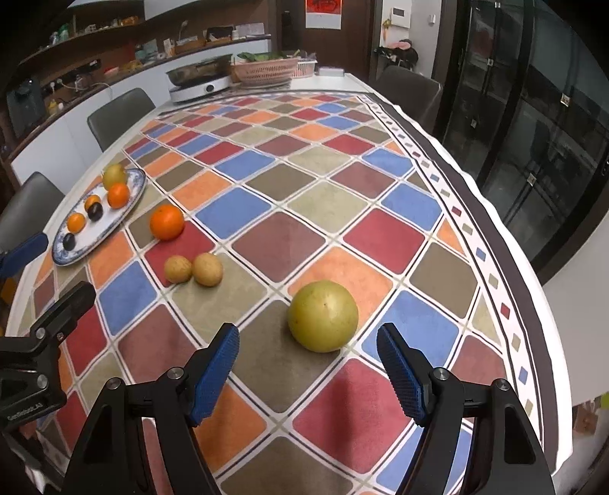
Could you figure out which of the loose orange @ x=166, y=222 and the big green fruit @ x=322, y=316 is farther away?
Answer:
Looks like the loose orange.
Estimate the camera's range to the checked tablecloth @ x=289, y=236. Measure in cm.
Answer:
Maybe 22.7 centimeters.
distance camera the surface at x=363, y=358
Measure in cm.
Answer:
Looks like 15.9 centimeters.
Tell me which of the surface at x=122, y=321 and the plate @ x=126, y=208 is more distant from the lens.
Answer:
The plate @ x=126, y=208 is more distant.
